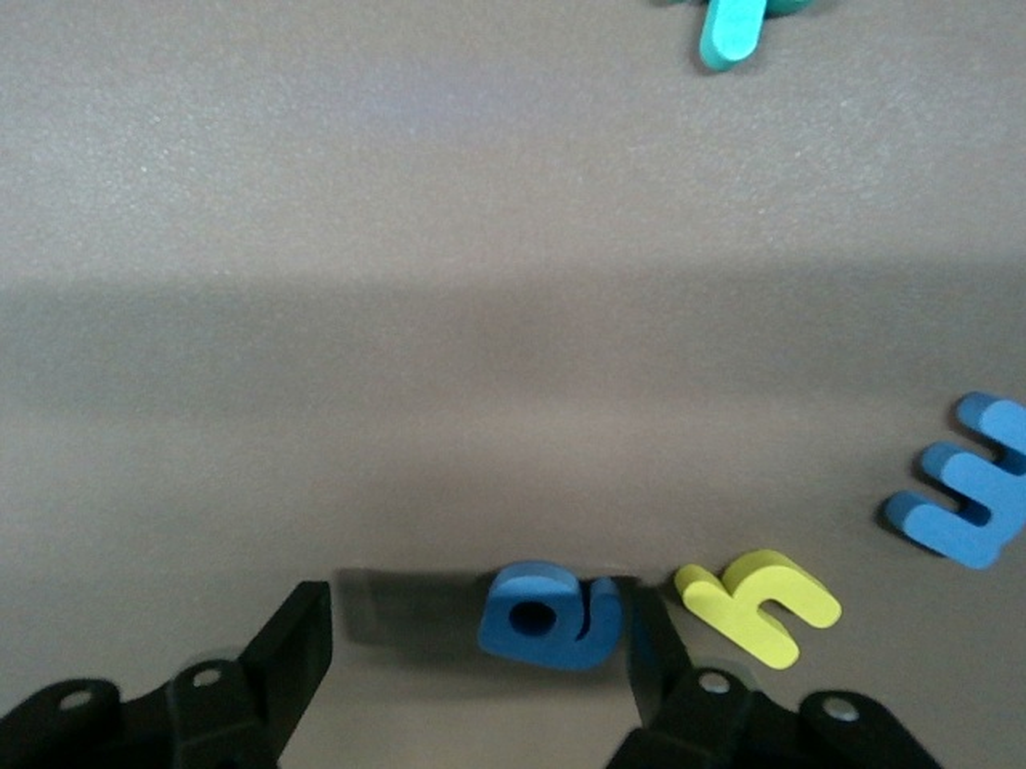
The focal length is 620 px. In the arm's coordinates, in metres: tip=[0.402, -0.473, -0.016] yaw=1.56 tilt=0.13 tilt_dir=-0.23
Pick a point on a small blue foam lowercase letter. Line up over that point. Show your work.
Small blue foam lowercase letter: at (549, 612)
Going straight down, the gripper lands at: (479, 625)
Error right in the picture ~ 0.018 m
Error up in the picture ~ 0.011 m
Picture right, in the arm's axes = (cos(yaw), sin(yaw)) = (cos(1.56), sin(1.56)) = (0.011, 1.000)
Picture up, in the arm's axes = (-sin(yaw), cos(yaw)) = (-1.000, 0.011)
Move = error right * picture right + error up * picture up = 0.018 * (0.011, 1.000) + 0.011 * (-1.000, 0.011) = (-0.011, 0.018) m
Goal = tip + move = (0.402, -0.473) + (-0.011, 0.018) = (0.391, -0.455) m
Length of the move = sqrt((-0.011)**2 + 0.018**2) = 0.021 m
Lined up already (within 0.02 m)? 0.021 >= 0.02, so no
